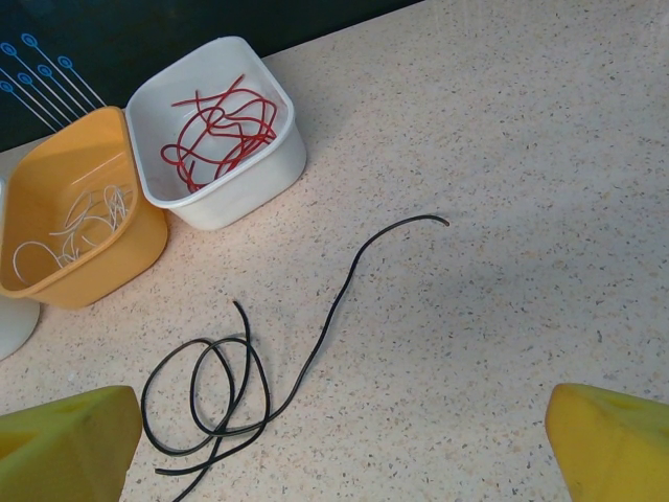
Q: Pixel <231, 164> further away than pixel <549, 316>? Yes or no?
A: Yes.
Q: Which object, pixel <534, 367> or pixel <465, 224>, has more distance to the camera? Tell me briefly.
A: It would be pixel <465, 224>.
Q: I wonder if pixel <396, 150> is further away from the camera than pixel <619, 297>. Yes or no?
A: Yes.
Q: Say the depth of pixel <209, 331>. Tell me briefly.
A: About 36.0 centimeters from the camera.
